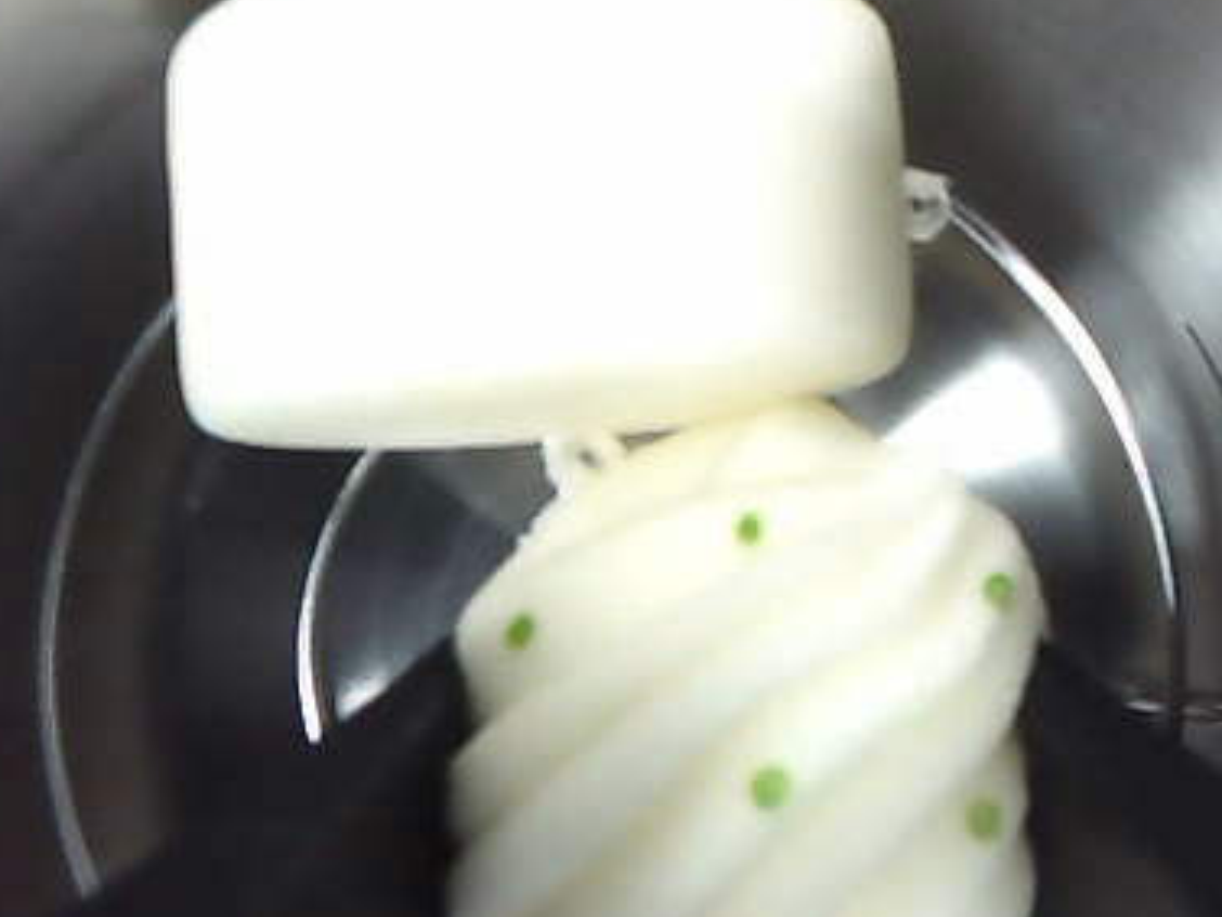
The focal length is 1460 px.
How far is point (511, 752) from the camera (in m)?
0.103
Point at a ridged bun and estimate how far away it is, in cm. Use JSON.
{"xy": [755, 808], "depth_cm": 9.7}
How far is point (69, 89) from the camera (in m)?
0.117
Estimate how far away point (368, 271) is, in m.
0.102
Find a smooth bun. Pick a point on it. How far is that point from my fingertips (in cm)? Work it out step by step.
Where the fingertips would meet: pixel (742, 685), depth ≈ 12.3 cm
Smooth bun: pixel (537, 193), depth ≈ 10.2 cm
Ahead = object depth - fingertip depth = 10.2 - 12.3 = -2.1 cm
Right of the fingertips ≈ -1.4 cm
Down from the fingertips ≈ -3.9 cm
Straight-line distance = √(ahead² + right² + down²) = √((-2.1)² + (-1.4)² + (-3.9)²) = 4.6 cm
